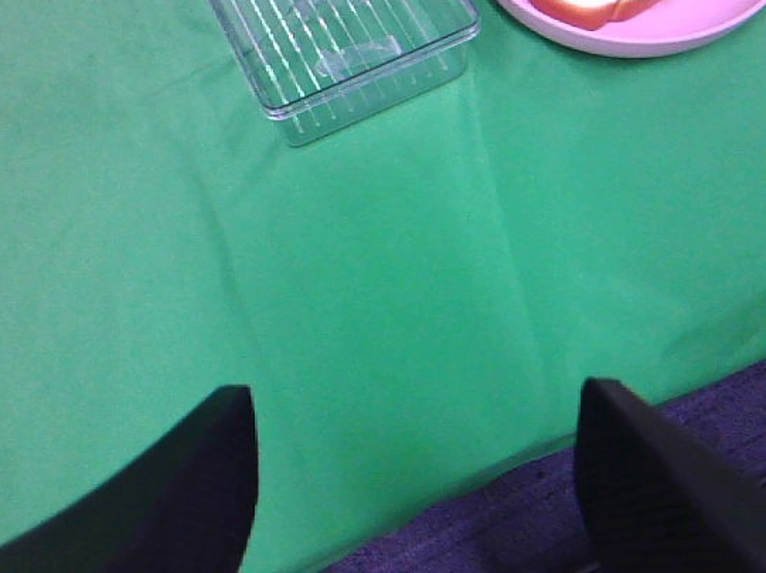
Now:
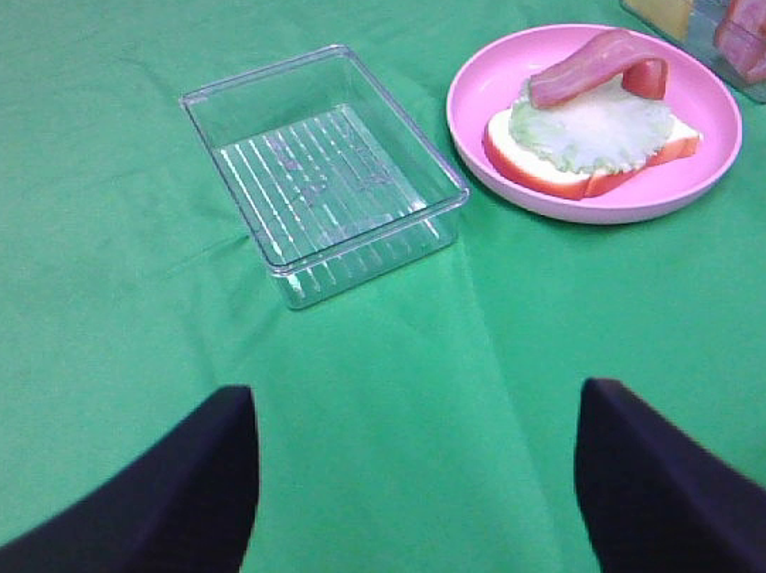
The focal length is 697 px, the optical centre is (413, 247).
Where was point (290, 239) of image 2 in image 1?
[285, 63]
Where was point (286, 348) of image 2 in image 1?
[287, 188]
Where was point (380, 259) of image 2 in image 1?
[384, 94]
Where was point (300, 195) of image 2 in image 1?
[295, 9]
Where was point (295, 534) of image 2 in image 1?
[302, 371]
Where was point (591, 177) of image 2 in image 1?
[619, 0]
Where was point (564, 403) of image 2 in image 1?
[564, 254]
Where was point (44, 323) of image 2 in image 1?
[35, 150]
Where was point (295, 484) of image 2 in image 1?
[300, 325]
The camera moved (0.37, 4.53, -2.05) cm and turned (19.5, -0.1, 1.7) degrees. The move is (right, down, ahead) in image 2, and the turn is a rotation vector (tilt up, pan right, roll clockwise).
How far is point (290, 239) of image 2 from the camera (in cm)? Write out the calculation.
Same point in image 1: (285, 63)
Lens distortion: small
Corrected for the turn = (285, 63) rotated by (-19.5, 0.1, -1.7) degrees = (288, 308)
Disparity in y = 308 - 239 = 69 px
Pixels from centre = 308 - 247 = 61 px
Depth = (focal length * move down - pixels from centre * move ahead) / disparity = (697 * 4.53 - 61 * (-2.05)) / 69 = (3157.41 - (-125.05)) / 69 = 3282.46 / 69 = 47.6 cm
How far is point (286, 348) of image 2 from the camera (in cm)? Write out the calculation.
Same point in image 1: (287, 188)
Lens distortion: small
Corrected for the turn = (287, 188) rotated by (-19.5, 0.1, -1.7) degrees = (286, 433)
Disparity in y = 433 - 348 = 85 px
Pixels from centre = 433 - 247 = 186 px
Depth = (focal length * move down - pixels from centre * move ahead) / disparity = (697 * 4.53 - 186 * (-2.05)) / 85 = (3157.41 - (-381.3)) / 85 = 3538.71 / 85 = 41.6 cm
